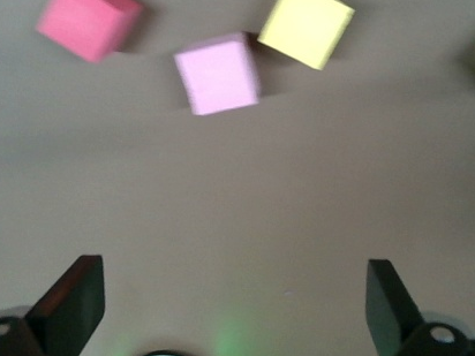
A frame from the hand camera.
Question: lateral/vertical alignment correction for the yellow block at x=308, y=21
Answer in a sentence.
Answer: Go 5.0 centimetres right and 12.4 centimetres up.

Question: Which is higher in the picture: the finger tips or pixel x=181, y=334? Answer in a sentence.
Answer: The finger tips are higher in the picture.

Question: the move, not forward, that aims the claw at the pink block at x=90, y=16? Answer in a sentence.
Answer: Adjust 15.1 centimetres left and 12.9 centimetres up.

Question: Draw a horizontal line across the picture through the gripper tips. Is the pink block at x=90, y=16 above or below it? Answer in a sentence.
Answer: The pink block at x=90, y=16 appears above the gripper tips in the picture.

